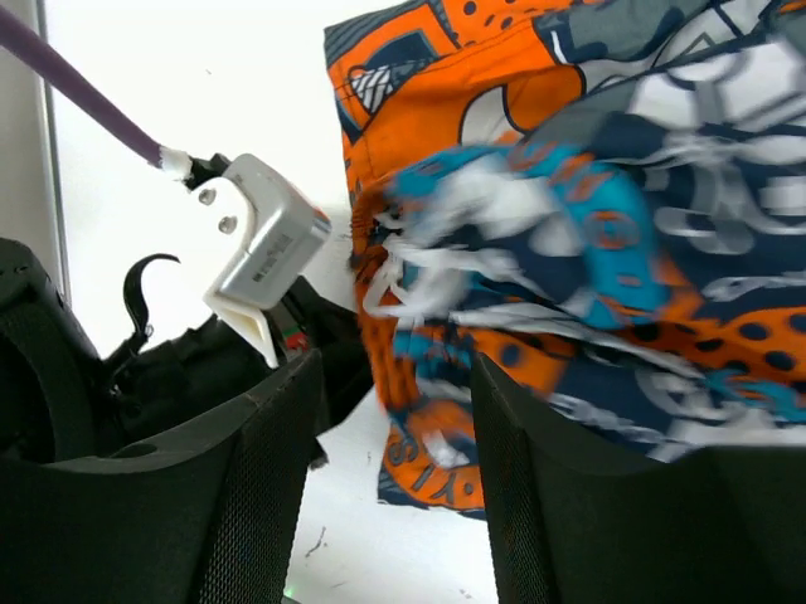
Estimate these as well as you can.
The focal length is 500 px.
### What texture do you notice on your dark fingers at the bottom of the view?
They have ridges running across them.

### Please report the left/right offset of the point seen at 605,239 from the gripper. Give it in centimetres. Tell me briefly.
Just about 8.6 centimetres right.

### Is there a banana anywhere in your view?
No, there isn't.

### If we only count the gripper's forward direction, how far is the point seen at 605,239 from the fingertips (centimetres)? Answer in a sentence.
The point seen at 605,239 is 7.3 centimetres ahead.

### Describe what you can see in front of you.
A brightly coloured piece of fabric lies crumpled on a white surface, with my two dark gripper fingers at the bottom of the view. On the left is another dark device with a pale end piece and a purple cable attached.

